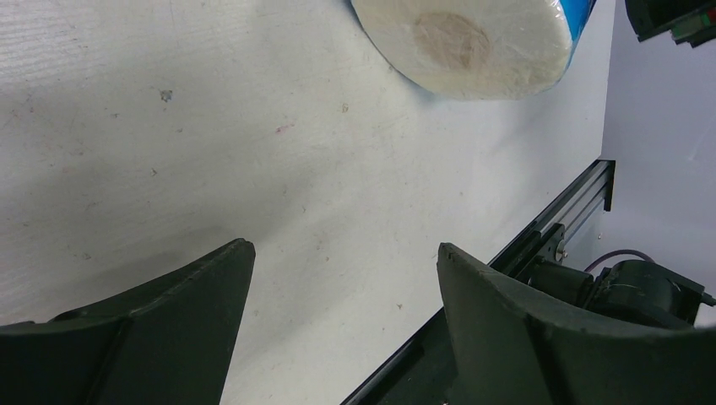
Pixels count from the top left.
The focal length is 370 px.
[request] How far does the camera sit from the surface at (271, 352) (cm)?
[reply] Looks like 20.6 cm.
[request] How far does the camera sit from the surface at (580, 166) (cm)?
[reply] Looks like 50.2 cm.
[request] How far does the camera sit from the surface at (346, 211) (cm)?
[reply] Looks like 22.3 cm.
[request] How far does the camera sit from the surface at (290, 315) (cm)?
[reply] Looks like 21.0 cm.
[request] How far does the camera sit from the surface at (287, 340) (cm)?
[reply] Looks like 21.2 cm.
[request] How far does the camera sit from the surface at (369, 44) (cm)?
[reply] Looks like 20.5 cm.
